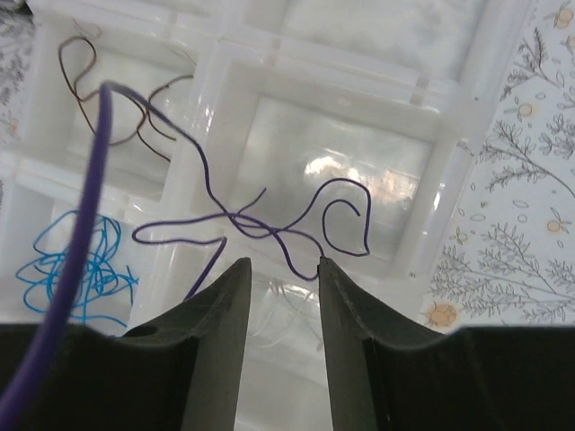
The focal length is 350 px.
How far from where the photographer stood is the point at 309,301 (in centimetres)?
29.8

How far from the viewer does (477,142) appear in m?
0.23

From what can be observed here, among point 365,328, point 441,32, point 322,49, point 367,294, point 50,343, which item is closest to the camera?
point 50,343

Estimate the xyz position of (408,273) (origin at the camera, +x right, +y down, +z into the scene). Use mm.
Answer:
(81, 36, 236)

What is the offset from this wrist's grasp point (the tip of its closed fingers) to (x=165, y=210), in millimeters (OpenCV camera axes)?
(-79, -25, 83)

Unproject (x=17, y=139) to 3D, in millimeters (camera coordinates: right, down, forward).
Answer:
(-220, -65, 284)

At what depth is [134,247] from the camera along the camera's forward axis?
1.065ft

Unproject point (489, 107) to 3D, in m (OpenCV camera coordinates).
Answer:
(0.131, -0.073, 0.228)

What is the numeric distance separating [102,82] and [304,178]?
201 millimetres

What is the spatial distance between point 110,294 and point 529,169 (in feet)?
1.22

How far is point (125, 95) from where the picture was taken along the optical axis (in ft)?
1.02

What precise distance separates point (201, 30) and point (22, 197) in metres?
0.22

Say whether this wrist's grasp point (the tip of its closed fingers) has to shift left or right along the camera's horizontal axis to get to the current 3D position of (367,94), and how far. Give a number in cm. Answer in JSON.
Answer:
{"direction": "right", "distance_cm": 4.7}

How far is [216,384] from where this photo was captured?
0.08m

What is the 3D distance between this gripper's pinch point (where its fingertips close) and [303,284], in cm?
7.4

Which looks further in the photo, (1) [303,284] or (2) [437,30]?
(2) [437,30]

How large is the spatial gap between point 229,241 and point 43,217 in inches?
8.60

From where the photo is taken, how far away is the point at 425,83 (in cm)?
19.8

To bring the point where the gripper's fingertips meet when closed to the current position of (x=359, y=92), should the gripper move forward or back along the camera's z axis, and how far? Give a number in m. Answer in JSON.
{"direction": "forward", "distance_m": 0.056}

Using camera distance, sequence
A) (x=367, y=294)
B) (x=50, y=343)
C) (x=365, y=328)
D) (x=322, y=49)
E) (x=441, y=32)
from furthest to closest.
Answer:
(x=441, y=32) → (x=322, y=49) → (x=367, y=294) → (x=365, y=328) → (x=50, y=343)

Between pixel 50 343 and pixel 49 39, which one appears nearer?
pixel 50 343

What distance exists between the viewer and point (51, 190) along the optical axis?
0.805 ft

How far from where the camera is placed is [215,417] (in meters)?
0.08

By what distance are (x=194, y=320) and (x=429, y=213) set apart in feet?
0.65

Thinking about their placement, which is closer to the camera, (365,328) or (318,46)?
(365,328)

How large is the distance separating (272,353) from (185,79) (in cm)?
24.7

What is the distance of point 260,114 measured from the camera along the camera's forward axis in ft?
0.95
